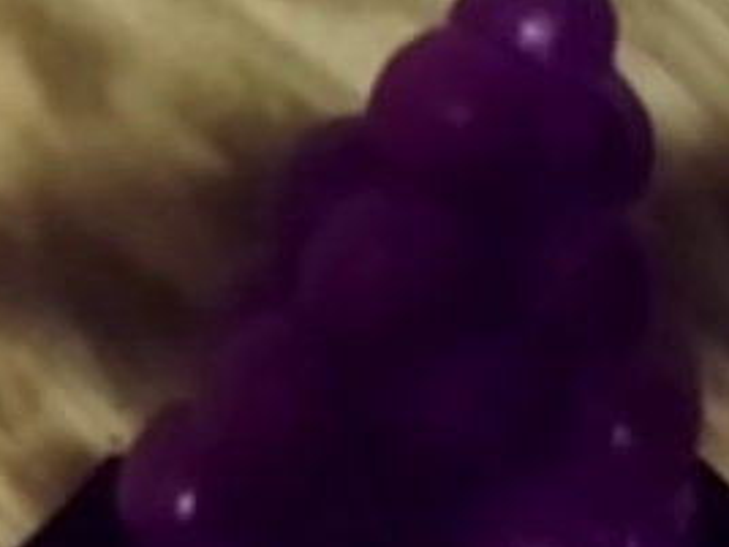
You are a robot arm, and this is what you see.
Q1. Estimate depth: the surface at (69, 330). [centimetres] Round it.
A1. 20 cm

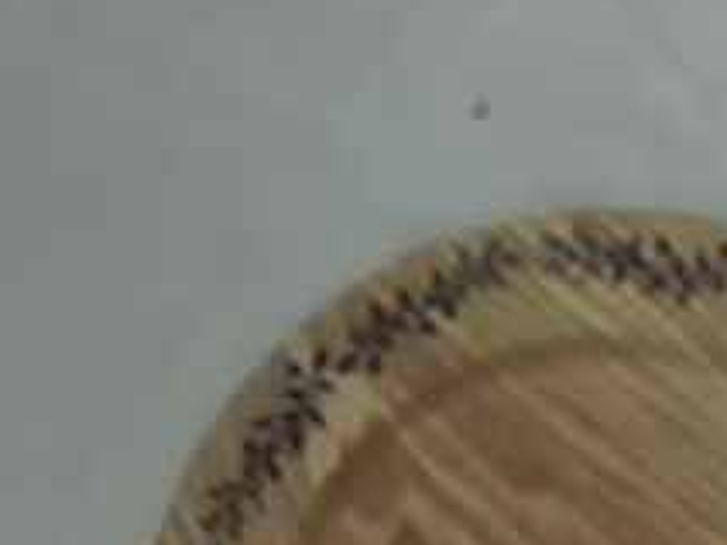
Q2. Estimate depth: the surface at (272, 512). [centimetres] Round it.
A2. 51 cm

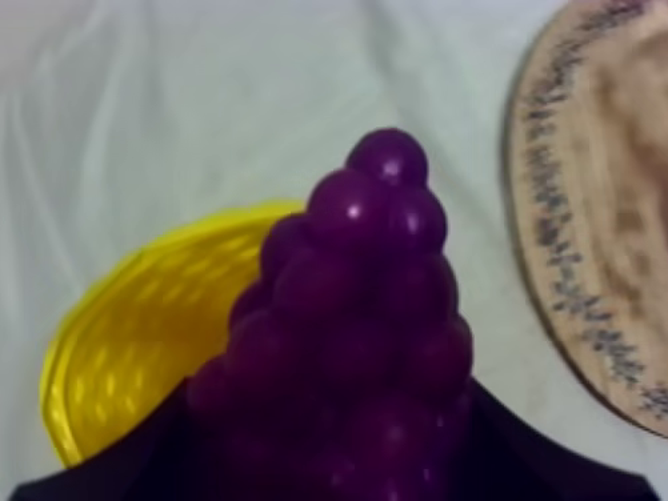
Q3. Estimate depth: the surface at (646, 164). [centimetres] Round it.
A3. 28 cm

